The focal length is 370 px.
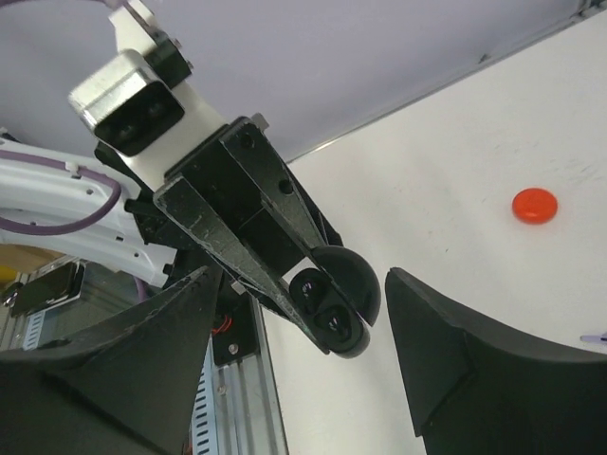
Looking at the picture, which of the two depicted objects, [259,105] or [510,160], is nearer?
[510,160]

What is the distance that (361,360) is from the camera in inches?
17.77

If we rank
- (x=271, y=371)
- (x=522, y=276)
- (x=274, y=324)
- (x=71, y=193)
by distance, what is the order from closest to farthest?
(x=71, y=193)
(x=522, y=276)
(x=271, y=371)
(x=274, y=324)

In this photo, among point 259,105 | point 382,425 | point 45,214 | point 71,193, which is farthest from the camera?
point 259,105

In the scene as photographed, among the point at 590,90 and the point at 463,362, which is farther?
the point at 590,90

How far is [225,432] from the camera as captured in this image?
0.47m

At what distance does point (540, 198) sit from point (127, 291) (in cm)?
72.6

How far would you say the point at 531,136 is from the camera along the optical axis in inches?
20.75

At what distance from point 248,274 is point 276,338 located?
1.108 ft

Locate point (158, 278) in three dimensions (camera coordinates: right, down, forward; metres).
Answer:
(-0.175, 0.058, 0.440)

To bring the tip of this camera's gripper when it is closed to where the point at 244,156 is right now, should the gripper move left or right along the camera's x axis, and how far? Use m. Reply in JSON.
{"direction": "left", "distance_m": 0.031}

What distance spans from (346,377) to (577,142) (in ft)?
1.44

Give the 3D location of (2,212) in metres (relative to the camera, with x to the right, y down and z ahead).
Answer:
(-0.306, -0.018, 0.369)

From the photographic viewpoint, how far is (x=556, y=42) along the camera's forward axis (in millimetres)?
603

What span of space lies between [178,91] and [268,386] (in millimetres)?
397

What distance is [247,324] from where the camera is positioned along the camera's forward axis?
53.2cm

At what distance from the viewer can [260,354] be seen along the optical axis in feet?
1.67

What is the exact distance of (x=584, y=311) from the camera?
0.39 metres

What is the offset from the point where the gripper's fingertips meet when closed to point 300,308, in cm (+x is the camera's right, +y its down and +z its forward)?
(-0.1, 2.1, 3.3)

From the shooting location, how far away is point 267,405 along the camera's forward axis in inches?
18.42

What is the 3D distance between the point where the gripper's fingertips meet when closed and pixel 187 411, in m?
0.06

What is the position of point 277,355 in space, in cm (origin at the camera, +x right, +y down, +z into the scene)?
(-3.7, 17.0, 49.7)

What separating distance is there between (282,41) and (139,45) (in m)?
0.48

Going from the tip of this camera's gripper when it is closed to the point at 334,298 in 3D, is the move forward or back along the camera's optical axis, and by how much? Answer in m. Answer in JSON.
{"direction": "forward", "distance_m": 0.020}

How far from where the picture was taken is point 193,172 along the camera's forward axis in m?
0.21

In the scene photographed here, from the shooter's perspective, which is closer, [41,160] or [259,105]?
[41,160]

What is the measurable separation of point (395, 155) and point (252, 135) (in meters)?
0.45
